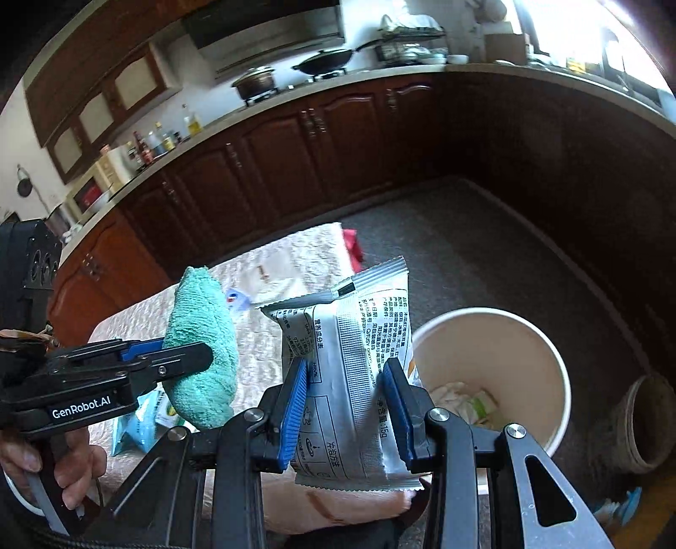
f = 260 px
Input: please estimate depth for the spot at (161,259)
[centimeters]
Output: 136.3 centimeters.
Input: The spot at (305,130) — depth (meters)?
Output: 1.102 meters.
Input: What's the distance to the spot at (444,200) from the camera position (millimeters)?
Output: 1373 millimeters.
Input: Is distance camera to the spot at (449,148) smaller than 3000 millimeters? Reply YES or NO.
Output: YES.
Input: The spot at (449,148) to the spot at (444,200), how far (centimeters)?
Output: 35.7 centimeters.
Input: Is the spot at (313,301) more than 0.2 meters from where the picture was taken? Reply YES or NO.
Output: NO.
